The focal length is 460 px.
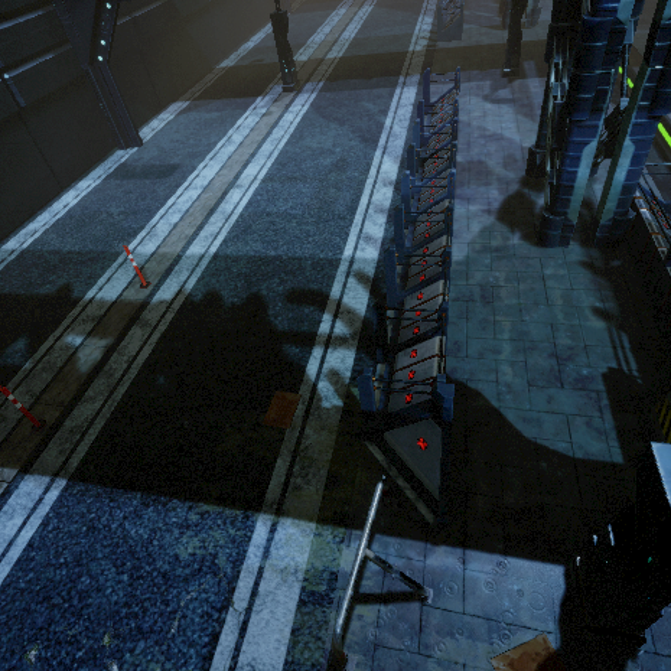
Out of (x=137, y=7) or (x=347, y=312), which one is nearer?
(x=347, y=312)

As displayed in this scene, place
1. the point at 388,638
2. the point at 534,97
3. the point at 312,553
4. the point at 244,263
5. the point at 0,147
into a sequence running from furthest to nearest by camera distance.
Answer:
1. the point at 534,97
2. the point at 0,147
3. the point at 244,263
4. the point at 312,553
5. the point at 388,638

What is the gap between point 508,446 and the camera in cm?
593

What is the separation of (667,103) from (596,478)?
17.1 feet

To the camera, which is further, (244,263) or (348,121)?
(348,121)

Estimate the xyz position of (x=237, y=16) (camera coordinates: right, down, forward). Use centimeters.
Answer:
(-485, -1581, 2176)

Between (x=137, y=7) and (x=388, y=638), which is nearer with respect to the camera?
(x=388, y=638)

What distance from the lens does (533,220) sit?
912 centimetres

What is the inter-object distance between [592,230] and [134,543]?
8.68m

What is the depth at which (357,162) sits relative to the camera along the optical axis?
11.8m

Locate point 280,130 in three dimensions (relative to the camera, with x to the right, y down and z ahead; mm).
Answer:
(-1708, -6411, 13953)

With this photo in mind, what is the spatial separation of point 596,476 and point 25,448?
7.68 metres

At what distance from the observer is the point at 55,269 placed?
1008 centimetres

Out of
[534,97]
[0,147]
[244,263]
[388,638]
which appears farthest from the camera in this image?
[534,97]

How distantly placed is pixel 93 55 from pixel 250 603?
14424mm

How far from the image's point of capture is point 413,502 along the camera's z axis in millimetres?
5563

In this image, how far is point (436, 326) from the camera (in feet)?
20.8

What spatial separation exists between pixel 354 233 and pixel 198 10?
1581 cm

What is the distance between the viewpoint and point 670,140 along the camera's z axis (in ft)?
40.1

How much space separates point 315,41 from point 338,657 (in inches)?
934

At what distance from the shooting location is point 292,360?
7.37 m

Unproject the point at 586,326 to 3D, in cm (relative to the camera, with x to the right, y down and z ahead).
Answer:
(382, -16, 709)

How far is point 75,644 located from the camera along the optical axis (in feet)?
16.5
